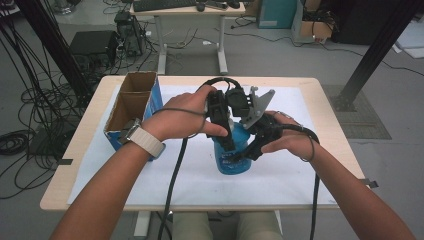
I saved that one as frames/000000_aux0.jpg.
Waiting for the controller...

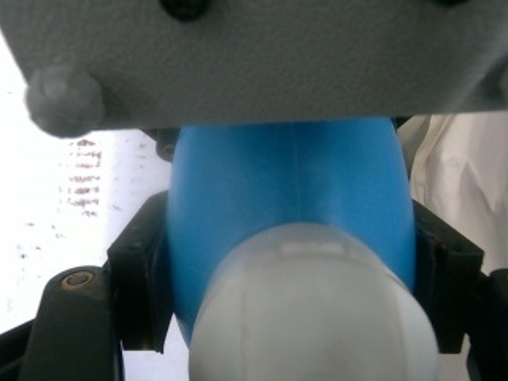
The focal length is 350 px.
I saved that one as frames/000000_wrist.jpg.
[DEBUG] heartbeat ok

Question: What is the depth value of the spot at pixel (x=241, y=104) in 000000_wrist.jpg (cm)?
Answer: ~6.2 cm.

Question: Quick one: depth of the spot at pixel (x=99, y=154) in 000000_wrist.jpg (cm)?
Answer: ~31.7 cm.

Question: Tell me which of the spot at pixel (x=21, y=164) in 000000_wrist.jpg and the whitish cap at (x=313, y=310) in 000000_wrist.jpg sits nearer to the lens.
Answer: The whitish cap at (x=313, y=310) in 000000_wrist.jpg.

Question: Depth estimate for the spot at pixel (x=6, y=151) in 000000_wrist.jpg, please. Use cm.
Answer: ~31.6 cm.

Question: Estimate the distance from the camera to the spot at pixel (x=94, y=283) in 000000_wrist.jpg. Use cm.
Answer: ~6.9 cm.

